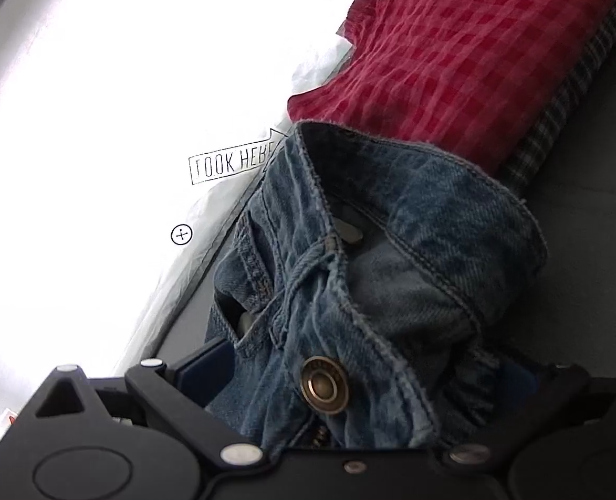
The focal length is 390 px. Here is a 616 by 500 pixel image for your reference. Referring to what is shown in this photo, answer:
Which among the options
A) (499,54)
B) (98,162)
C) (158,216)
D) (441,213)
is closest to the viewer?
(441,213)

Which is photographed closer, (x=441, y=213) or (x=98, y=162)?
(x=441, y=213)

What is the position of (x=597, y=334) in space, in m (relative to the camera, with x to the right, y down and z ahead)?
(0.103, 0.031, 0.111)

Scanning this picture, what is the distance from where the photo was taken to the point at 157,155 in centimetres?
45.2

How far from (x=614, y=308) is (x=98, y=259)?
524 mm

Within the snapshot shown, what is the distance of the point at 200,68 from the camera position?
42.7 cm

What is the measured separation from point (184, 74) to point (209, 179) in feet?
0.457

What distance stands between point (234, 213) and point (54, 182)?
0.239 metres

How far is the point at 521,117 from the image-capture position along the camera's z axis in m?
0.143

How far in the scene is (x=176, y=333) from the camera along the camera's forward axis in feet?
1.586

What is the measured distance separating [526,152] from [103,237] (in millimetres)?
474

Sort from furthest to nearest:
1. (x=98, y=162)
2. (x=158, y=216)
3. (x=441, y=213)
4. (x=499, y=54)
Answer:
(x=158, y=216) → (x=98, y=162) → (x=499, y=54) → (x=441, y=213)

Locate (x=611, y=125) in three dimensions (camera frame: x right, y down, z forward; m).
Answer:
(0.142, -0.060, 0.139)

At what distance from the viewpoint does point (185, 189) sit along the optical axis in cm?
48.6

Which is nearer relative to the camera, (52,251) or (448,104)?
(448,104)

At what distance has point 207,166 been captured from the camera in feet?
1.591

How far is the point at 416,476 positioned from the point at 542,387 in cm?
4.1

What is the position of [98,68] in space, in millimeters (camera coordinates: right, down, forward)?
(-252, -207, 377)

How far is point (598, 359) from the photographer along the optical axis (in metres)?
0.106

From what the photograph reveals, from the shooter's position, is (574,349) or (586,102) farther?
(586,102)

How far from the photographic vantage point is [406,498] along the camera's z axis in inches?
1.83

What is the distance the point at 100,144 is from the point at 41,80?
0.115m

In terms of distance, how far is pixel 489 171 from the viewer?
6.06 inches
